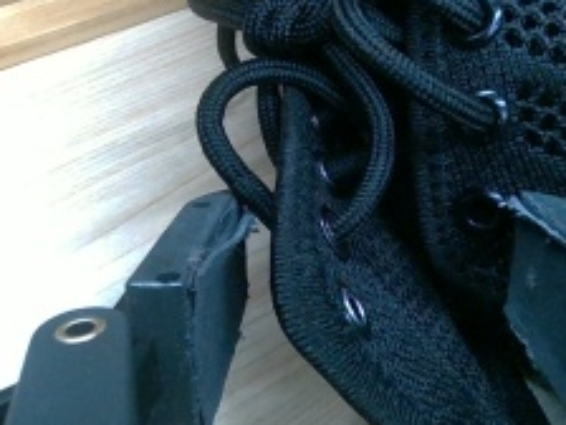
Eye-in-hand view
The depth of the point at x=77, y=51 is 21.7 centimetres.
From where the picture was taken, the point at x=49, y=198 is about 18.8 centimetres away.
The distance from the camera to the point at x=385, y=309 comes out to 9.6 centimetres.
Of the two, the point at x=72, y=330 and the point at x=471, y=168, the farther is the point at x=471, y=168.
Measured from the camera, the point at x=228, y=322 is 9.0 centimetres away.
